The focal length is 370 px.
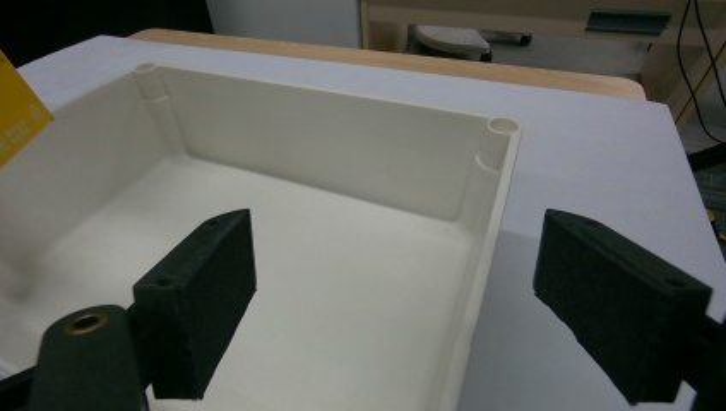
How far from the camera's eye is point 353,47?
152.4 cm

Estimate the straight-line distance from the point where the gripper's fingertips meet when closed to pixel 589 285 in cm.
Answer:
5.3

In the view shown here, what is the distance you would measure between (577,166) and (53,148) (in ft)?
1.267

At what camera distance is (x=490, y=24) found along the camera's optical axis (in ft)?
4.322

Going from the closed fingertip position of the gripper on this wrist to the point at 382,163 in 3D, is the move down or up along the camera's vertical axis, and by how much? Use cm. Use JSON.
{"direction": "up", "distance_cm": 3.5}

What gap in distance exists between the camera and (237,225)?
3.40 inches

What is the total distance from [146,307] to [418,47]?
210.2 centimetres

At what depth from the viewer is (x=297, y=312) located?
21.5cm

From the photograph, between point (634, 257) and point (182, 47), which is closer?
point (634, 257)

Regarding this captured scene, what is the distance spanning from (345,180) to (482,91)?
21.0cm

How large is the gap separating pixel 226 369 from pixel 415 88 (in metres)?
0.330

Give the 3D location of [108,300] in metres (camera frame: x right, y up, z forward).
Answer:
(-0.156, -0.059, 0.227)

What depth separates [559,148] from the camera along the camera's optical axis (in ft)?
1.043

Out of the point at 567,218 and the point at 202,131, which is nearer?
the point at 567,218

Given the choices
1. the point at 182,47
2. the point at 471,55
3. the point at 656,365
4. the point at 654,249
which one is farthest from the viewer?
the point at 471,55

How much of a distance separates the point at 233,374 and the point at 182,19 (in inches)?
58.36

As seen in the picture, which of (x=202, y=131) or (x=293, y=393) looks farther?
(x=202, y=131)

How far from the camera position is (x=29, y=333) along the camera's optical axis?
21.2 centimetres

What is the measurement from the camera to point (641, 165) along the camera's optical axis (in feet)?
0.971

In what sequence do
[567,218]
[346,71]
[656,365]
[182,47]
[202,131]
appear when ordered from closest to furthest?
[656,365] < [567,218] < [202,131] < [346,71] < [182,47]

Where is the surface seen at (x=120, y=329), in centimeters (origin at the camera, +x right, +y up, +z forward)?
(-3.8, -2.0, 5.8)

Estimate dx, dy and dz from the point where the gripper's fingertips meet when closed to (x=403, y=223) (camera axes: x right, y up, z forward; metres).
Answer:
(0.020, -0.006, 0.149)

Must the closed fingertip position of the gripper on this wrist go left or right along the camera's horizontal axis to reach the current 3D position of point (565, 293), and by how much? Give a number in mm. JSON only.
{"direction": "right", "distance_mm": 41}

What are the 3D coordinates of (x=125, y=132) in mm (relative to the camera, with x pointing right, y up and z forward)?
(-187, 57, 293)

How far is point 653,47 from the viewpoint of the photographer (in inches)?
60.95

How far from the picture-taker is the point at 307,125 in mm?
267

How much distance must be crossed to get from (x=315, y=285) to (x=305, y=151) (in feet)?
0.342
